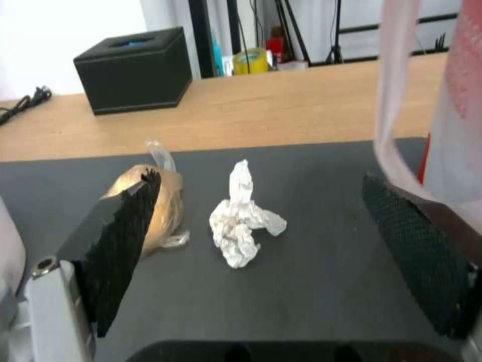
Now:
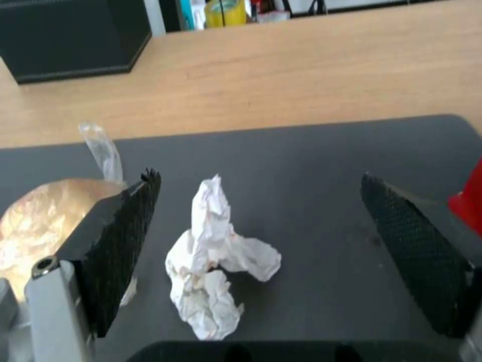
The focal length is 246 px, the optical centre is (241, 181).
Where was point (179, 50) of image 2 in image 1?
[214, 91]
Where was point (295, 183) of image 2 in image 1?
[300, 181]
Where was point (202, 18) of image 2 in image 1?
[230, 67]
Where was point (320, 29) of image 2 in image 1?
[326, 76]
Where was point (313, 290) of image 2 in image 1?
[308, 244]
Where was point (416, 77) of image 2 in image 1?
[400, 111]
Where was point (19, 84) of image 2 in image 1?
[95, 115]
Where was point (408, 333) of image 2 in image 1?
[370, 268]
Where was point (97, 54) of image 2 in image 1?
[154, 93]
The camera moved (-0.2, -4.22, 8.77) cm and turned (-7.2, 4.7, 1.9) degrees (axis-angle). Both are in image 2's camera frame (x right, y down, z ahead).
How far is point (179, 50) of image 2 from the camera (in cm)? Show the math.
Same point in image 1: (214, 91)
Lens distortion: small, but non-square pixels can throw off triangulation
Estimated depth ≈ 41.3 cm
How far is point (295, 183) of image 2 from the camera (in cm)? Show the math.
Same point in image 1: (300, 181)
Lens distortion: small
Corrected for the turn = (300, 181) rotated by (7.2, -4.7, -1.9) degrees = (279, 149)
Disparity in y = 149 − 183 = -34 px
Pixels from centre = 149 − 181 = -32 px
Depth = (focal length × move down − pixels from centre × move ahead) ÷ disparity = (246 × (-4.22) − (-32) × 8.77) ÷ (-34) = (-1038.12 − (-280.64)) ÷ (-34) = -757.48 ÷ (-34) = 22.3 cm
